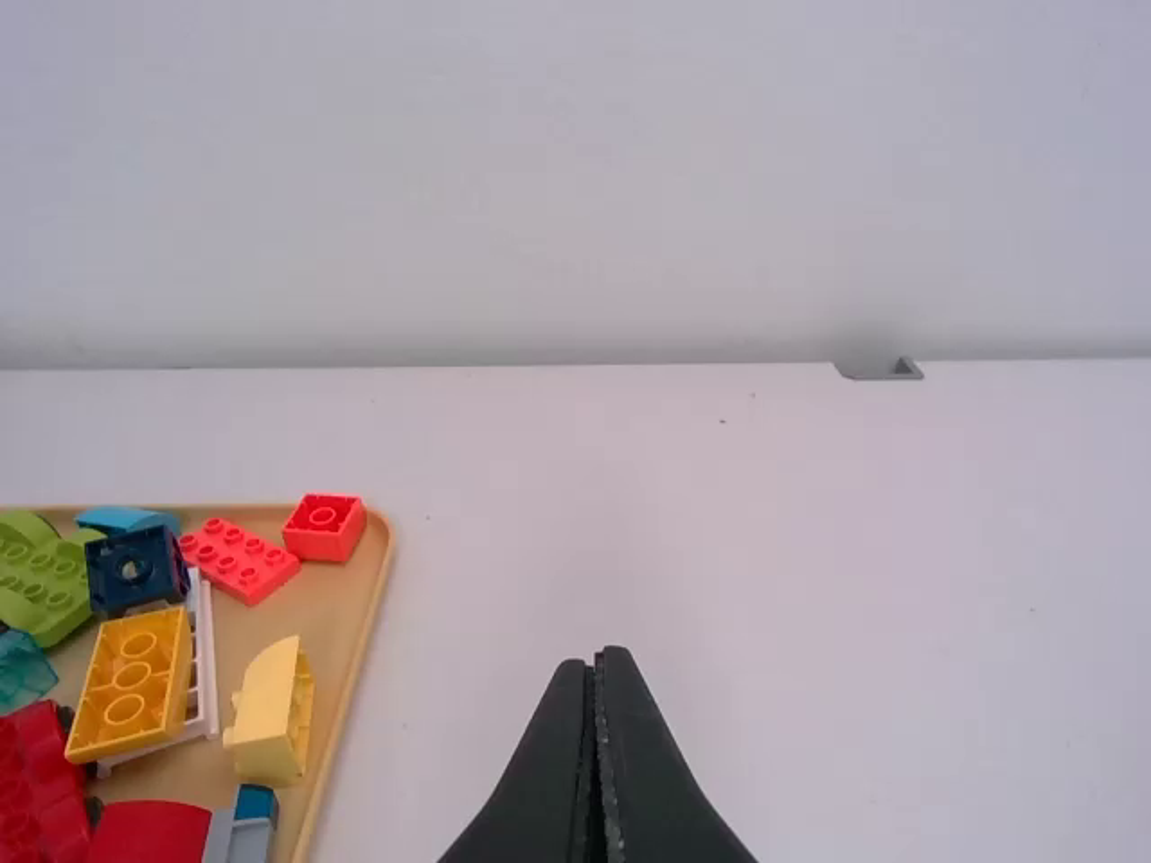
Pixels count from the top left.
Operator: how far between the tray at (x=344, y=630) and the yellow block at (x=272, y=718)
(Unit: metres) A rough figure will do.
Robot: Approximately 0.07 m.
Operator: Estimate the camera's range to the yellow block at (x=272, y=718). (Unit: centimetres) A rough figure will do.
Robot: Approximately 26 cm.
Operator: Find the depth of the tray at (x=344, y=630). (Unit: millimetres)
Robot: Approximately 332 mm.
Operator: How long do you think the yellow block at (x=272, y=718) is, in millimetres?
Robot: Approximately 52 mm.
